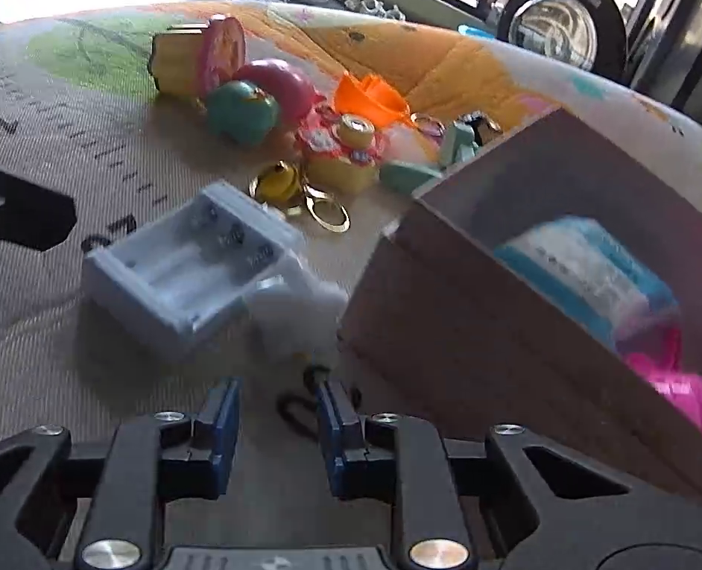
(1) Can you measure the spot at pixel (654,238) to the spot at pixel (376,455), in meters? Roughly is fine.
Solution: 0.27 meters
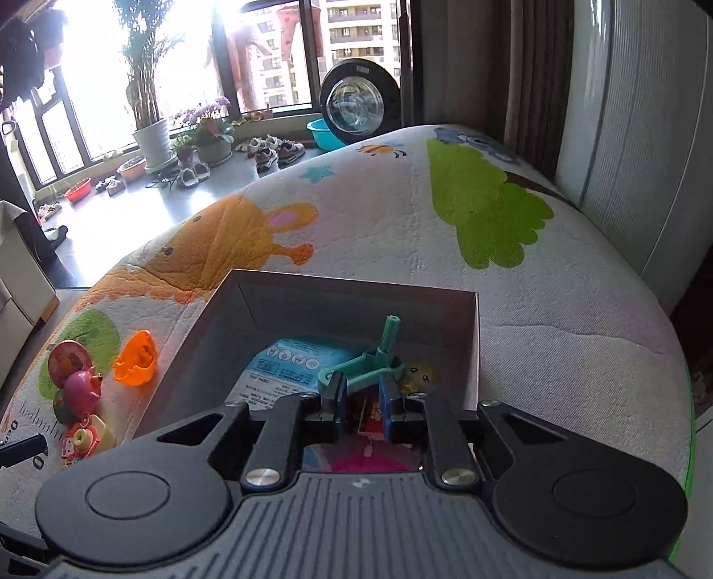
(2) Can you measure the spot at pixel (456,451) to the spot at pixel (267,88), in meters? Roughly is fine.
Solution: 2.79 meters
